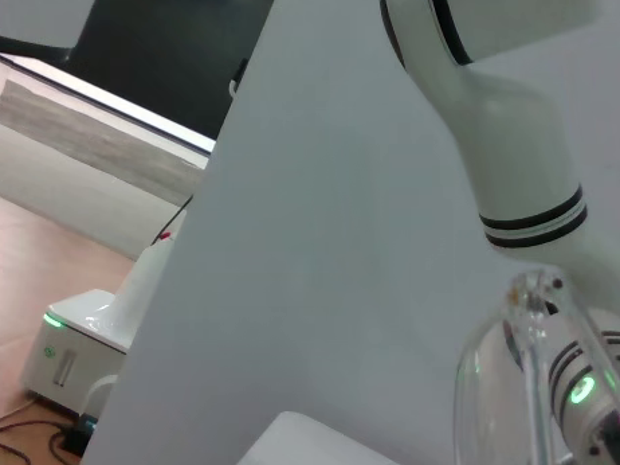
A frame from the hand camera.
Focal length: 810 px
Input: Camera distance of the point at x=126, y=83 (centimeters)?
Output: Roughly 595.9 centimeters.
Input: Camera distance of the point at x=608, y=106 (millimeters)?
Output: Roughly 724 millimeters.
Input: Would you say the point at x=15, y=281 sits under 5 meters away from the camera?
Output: Yep.
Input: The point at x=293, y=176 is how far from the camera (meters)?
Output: Roughly 0.791 meters.
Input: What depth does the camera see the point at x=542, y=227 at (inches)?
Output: Roughly 17.3 inches.
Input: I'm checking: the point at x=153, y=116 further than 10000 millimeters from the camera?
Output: Nope.
